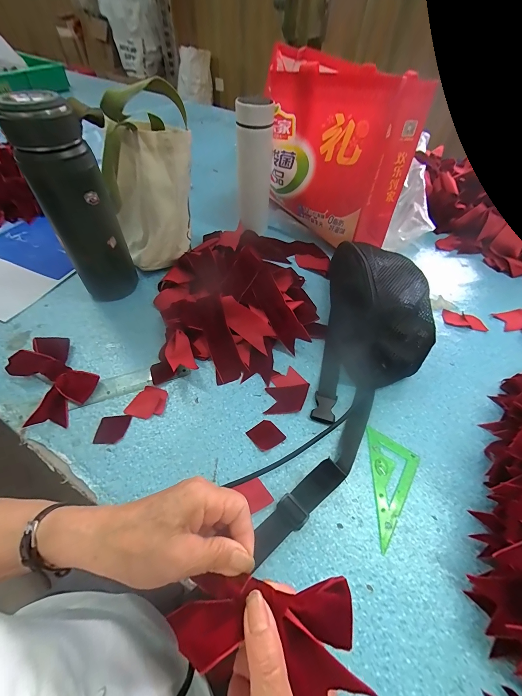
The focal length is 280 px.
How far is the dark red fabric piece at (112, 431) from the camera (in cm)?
33.3
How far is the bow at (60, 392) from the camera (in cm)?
36.4
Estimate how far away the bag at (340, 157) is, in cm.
51.6
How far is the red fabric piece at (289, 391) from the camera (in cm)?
37.5
